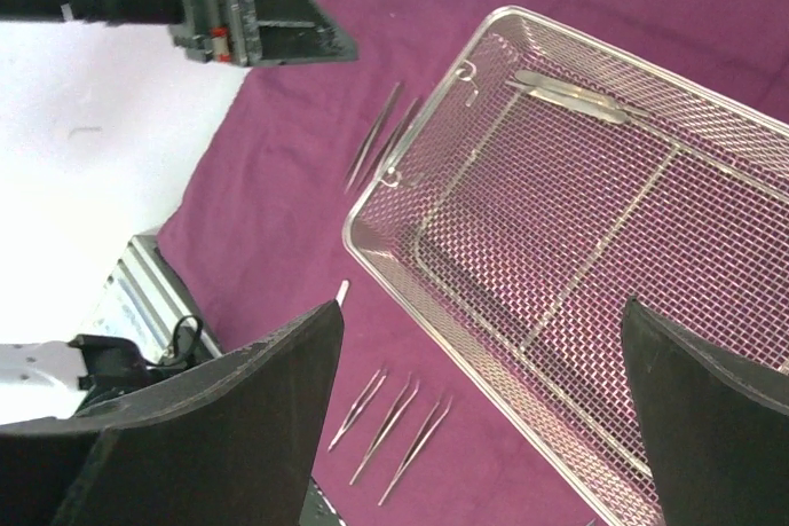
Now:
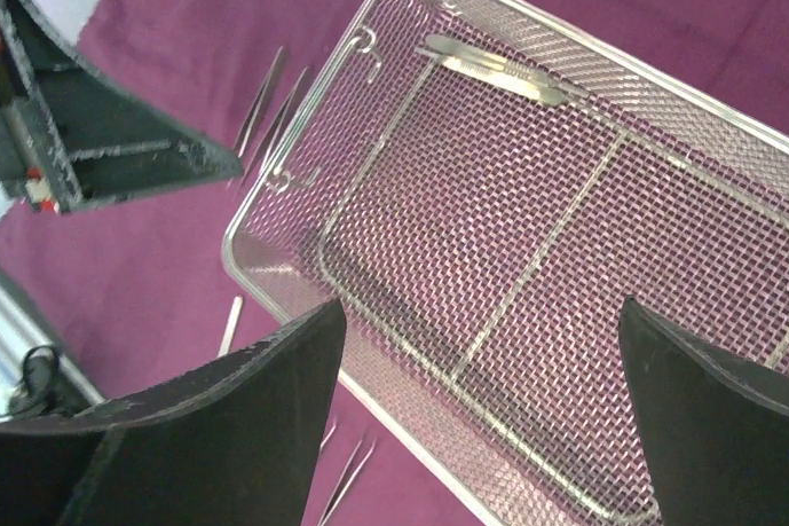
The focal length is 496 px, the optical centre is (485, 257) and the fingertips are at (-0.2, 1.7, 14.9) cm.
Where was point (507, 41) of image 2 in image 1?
[582, 74]
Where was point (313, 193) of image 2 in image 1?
[415, 194]
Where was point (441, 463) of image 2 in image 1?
[519, 416]
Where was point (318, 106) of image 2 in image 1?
[427, 122]
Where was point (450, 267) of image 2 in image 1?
[524, 256]
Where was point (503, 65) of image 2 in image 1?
[578, 93]
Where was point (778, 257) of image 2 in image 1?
out of view
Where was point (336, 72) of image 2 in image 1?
[442, 96]
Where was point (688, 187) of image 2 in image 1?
[734, 189]
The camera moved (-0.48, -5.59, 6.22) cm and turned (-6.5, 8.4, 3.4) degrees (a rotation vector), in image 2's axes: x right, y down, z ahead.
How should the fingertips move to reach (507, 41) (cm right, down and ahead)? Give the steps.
Same point in image 1: (582, 74)
Lens distortion: small
Corrected for the turn = (582, 74) rotated by (6.5, -8.4, -3.4) degrees = (498, 7)
Shift in y = 7 - 41 = -34 px
Pixels from centre = 7 - 257 = -250 px
Depth = (focal length * move down - pixels from centre * move ahead) / shift = (496 * (-5.59) - (-250) * 6.22) / (-34) = (-2772.64 - (-1555)) / (-34) = -1217.64 / (-34) = 35.8 cm
Right of the camera = (x - centre x) * depth / focal length = (507 - 485) * 35.8 / 496 = 1.6 cm
Down from the camera = (y - centre y) * depth / focal length = (41 - 257) * 35.8 / 496 = -15.6 cm
From the fingertips = (right, down, depth) - fingertips = (1.6, -15.6, 35.8) - (-0.2, 1.7, 14.9) = (1.8, -17.3, 20.9) cm
If I closed now, would that point be between the fingertips? no
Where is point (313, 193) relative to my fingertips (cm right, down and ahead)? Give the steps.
Same point in image 1: (415, 194)
Lens distortion: small
Corrected for the turn = (415, 194) rotated by (6.5, -8.4, -3.4) degrees = (331, 139)
Shift in y = 139 - 193 = -54 px
Pixels from centre = 139 - 257 = -118 px
Depth = (focal length * move down - pixels from centre * move ahead) / shift = (496 * (-5.59) - (-118) * 6.22) / (-54) = (-2772.64 - (-733.96)) / (-54) = -2038.68 / (-54) = 37.8 cm
Right of the camera = (x - centre x) * depth / focal length = (313 - 485) * 37.8 / 496 = -13.1 cm
Down from the camera = (y - centre y) * depth / focal length = (193 - 257) * 37.8 / 496 = -4.9 cm
From the fingertips = (right, down, depth) - fingertips = (-13.1, -4.9, 37.8) - (-0.2, 1.7, 14.9) = (-12.9, -6.6, 22.9) cm
If I closed now, would that point be between the fingertips? no
